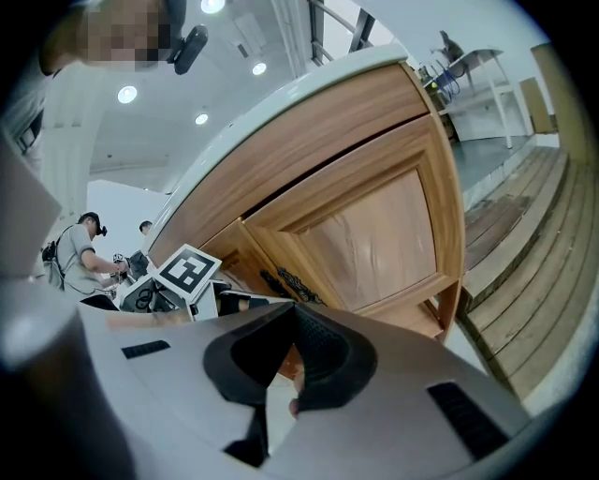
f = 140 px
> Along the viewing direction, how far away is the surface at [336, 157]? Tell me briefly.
The surface at [336, 157] lies at roughly 13.9 cm from the camera.
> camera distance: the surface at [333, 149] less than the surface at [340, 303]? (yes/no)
Yes
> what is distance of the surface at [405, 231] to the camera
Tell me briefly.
The surface at [405, 231] sits 16.3 cm from the camera.
